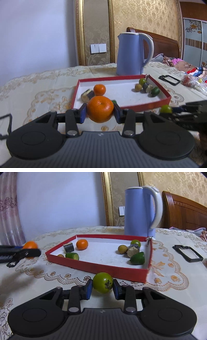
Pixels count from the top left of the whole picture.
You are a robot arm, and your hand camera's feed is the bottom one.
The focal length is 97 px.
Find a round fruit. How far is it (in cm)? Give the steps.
Pixel: (103, 283)
Edge pixels: (102, 272), (103, 293)
Size in pixels = sqrt((103 - 102)^2 + (293 - 272)^2) = 21 px
Physical size: about 3.0 cm
Distance = focal length * physical size / size in pixels = 97 * 3.0 / 21 = 13.9 cm
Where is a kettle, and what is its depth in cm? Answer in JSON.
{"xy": [139, 210], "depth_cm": 32.5}
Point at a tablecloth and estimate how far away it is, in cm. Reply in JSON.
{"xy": [51, 275], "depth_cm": 23.7}
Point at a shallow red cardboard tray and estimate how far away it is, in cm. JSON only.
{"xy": [116, 271], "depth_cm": 18.9}
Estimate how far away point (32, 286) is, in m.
0.20
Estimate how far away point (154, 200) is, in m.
0.26
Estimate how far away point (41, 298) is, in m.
0.06
